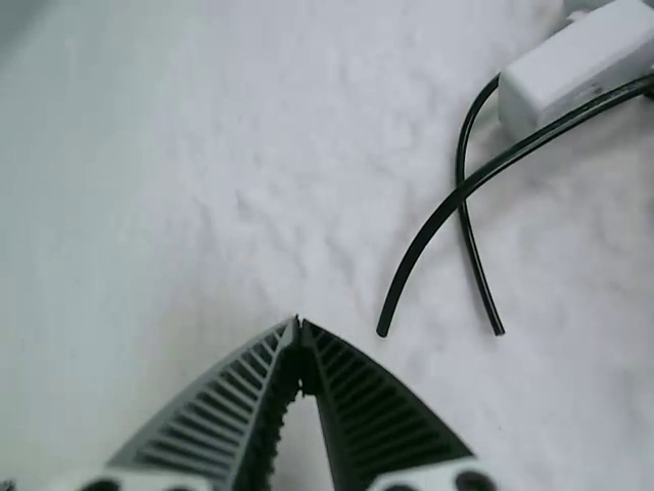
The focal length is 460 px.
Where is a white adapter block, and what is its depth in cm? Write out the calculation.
Pixel: (603, 51)
Edge pixels: (559, 32), (593, 97)
Apparent size = √((593 − 559)² + (97 − 32)²) = 73 px
Physical size ≈ 2.1 cm
Depth = focal length × physical size ÷ apparent size = 460 × 2.1 ÷ 73 = 13.2 cm
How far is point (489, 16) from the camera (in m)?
0.167
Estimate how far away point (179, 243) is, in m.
0.196
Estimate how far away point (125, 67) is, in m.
0.227
